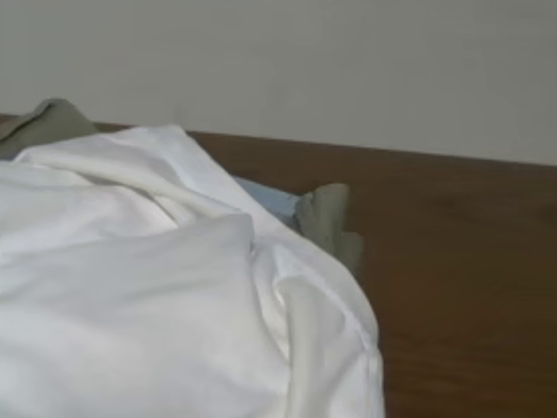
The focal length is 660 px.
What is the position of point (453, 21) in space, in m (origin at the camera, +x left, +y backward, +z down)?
(-0.151, -0.578, -0.162)

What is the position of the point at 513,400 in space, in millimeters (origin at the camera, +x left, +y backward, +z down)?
(-129, -355, 105)

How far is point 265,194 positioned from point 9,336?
193 mm

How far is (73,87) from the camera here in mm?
598

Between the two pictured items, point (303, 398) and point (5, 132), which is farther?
point (5, 132)

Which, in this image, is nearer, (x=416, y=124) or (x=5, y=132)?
(x=5, y=132)

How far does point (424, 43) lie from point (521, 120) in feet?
0.40

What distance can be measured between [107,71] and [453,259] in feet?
1.12

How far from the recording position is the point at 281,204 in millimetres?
367

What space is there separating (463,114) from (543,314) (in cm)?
24.5

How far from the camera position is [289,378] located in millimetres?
219

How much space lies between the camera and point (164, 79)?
1.959 feet

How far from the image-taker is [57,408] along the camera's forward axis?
0.616ft

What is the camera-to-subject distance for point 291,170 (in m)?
0.57

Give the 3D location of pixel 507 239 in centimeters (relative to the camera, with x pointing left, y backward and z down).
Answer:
(-17.7, -51.1, 2.4)

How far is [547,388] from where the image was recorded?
366mm

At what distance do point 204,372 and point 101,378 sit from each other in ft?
0.10

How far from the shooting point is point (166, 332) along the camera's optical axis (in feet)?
0.70

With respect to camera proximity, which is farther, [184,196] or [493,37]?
[493,37]

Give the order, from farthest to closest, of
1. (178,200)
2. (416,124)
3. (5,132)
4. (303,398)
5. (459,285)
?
(416,124) > (459,285) > (5,132) > (178,200) > (303,398)

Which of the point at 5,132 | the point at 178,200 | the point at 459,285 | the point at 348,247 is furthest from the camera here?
the point at 459,285

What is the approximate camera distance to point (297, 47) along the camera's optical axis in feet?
1.92

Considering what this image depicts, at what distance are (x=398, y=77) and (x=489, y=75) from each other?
0.270 feet
